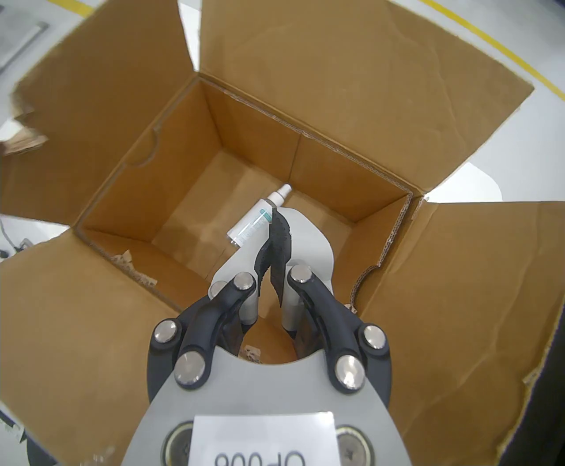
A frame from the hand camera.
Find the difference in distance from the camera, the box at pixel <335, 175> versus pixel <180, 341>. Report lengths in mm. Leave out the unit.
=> 224
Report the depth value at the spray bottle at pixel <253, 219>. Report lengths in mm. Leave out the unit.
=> 346
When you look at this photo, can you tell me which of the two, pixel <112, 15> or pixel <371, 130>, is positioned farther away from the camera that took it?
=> pixel <371, 130>
